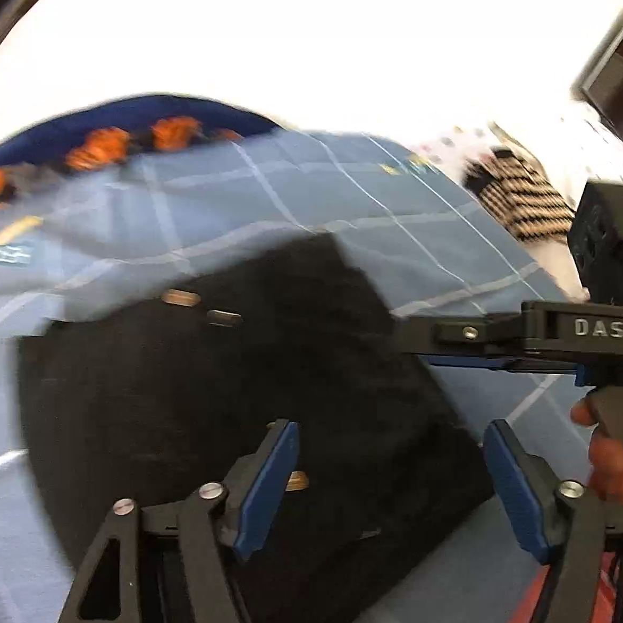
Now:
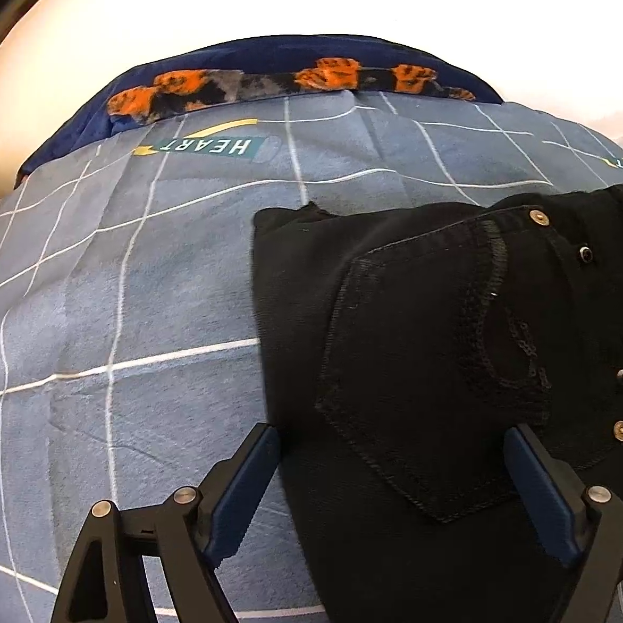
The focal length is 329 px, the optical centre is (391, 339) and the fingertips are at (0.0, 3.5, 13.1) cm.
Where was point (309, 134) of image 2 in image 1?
[67, 229]
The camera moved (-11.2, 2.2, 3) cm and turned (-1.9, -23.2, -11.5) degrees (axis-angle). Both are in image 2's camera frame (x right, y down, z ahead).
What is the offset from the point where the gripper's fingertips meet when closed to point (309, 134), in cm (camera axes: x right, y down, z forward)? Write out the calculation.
Match in image 1: (67, 229)
Lens distortion: too large to triangulate
Depth ≈ 25.0 cm
Right of the camera ≈ -7.5 cm
Down from the camera ≈ -18.6 cm
From the fingertips = (right, down, depth) − fingertips = (-7.5, -18.6, 25.0) − (0.0, 3.5, 13.1) = (-7.5, -22.1, 11.9) cm
Would closing now pinch that exact spot? no
